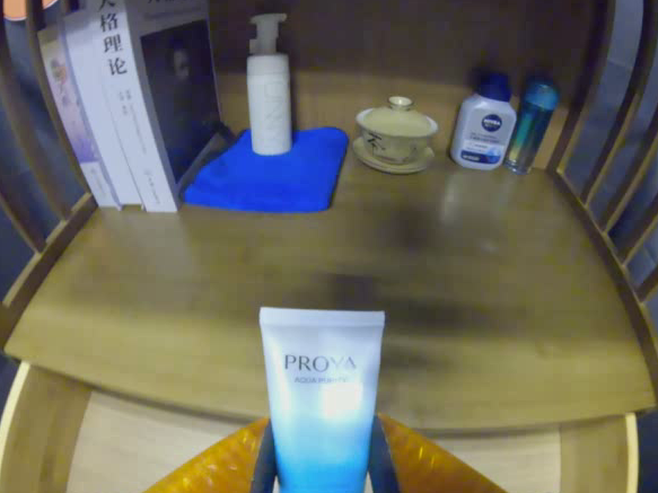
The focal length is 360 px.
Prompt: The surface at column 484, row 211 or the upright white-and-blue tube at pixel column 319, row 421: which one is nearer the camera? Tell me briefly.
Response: The upright white-and-blue tube at pixel column 319, row 421 sits closer.

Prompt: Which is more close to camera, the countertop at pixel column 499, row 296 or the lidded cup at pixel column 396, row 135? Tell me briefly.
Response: The countertop, by the look of it.

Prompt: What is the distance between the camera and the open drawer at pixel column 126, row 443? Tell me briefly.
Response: Its depth is about 24.7 centimeters.

